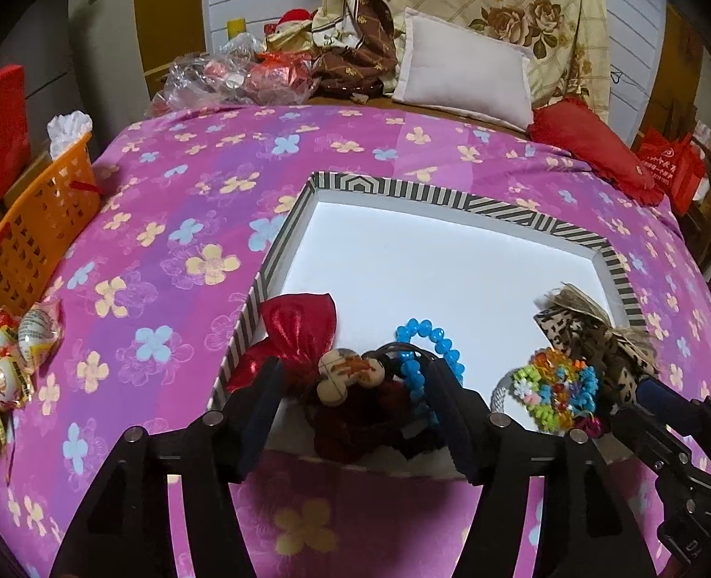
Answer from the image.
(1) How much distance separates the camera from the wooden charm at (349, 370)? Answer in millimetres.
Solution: 145 millimetres
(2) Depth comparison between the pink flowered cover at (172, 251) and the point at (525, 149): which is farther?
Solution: The point at (525, 149)
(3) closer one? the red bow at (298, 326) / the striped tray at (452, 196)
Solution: The red bow
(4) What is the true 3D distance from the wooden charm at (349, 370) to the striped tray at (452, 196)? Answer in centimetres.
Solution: 18.6 centimetres
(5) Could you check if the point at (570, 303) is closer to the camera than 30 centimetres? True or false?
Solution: True
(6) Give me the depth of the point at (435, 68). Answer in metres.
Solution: 0.580 metres
